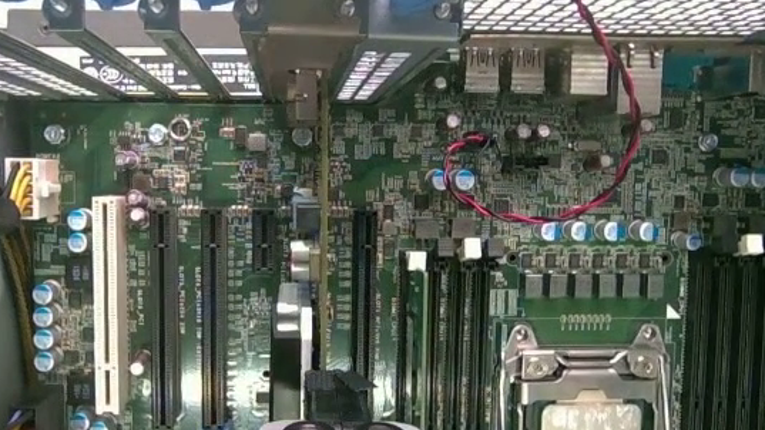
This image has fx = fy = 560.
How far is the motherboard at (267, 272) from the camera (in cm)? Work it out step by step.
Actual span ≈ 27.4 cm
Opposite edges: (34, 264), (689, 288)
Apparent span = √((689 - 34)² + (288 - 264)²) = 655 px
Distance = focal length · actual span / apparent span = 560 · 27.4 / 655 = 23.4 cm
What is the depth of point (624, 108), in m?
0.20
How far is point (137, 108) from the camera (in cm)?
22.6
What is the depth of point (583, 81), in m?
0.20
